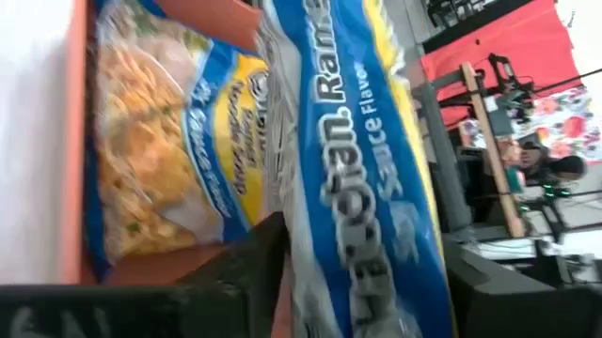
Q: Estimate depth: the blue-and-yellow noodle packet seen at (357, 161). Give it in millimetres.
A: 74 mm
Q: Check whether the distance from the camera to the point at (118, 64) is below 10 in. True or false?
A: true
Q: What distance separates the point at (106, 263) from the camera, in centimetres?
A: 12 cm
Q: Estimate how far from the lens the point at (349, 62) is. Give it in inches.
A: 3 in
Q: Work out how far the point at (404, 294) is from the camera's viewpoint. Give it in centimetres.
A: 7 cm
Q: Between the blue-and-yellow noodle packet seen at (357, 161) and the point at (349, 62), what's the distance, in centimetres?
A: 3 cm
